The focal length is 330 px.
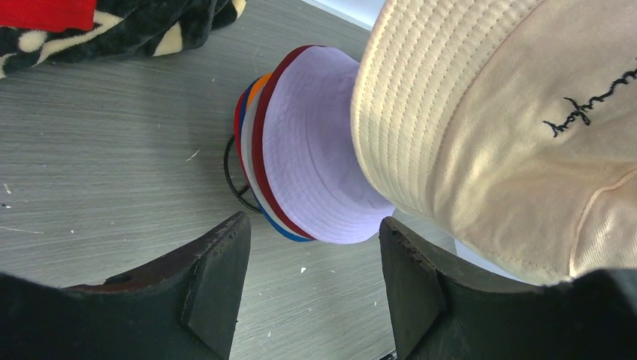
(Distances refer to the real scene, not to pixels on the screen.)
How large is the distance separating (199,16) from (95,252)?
0.293 m

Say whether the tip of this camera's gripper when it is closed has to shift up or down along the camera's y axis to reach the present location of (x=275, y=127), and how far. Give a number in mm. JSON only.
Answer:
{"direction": "up", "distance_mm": 73}

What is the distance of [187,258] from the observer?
3.55 inches

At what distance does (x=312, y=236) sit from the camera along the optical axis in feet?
1.182

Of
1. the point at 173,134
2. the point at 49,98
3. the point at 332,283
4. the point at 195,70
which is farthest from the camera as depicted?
the point at 332,283

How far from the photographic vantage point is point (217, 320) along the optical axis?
99 mm

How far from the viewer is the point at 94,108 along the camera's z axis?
366 millimetres

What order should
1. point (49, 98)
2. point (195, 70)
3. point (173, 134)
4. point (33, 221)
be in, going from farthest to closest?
point (195, 70), point (173, 134), point (49, 98), point (33, 221)

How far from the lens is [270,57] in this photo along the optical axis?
557mm

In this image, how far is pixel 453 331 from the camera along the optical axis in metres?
0.067

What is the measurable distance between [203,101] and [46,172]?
0.204 metres

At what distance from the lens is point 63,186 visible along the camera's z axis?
33.5 cm

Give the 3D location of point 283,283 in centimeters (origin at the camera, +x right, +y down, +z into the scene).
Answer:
(-5.2, 15.2, 48.6)

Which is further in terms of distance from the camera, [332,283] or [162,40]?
[332,283]

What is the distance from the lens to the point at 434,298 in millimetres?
77

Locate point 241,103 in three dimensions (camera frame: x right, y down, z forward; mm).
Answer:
(-86, -89, 364)

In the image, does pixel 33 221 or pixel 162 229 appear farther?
pixel 162 229

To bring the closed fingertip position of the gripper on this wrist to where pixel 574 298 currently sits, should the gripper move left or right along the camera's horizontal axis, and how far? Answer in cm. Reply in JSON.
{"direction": "right", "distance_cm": 3.4}

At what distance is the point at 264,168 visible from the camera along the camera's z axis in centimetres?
32.9

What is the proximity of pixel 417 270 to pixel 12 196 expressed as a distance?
388 millimetres

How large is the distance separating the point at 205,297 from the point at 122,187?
1.126 feet

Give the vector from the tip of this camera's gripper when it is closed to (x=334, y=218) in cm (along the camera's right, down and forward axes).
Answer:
(2.0, 2.1, 19.3)

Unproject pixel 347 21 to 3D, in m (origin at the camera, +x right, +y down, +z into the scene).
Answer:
(0.066, -0.362, 0.726)

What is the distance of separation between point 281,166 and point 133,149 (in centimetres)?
19.6

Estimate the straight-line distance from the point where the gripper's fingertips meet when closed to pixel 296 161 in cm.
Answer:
17.5

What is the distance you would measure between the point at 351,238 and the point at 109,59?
1.180 ft
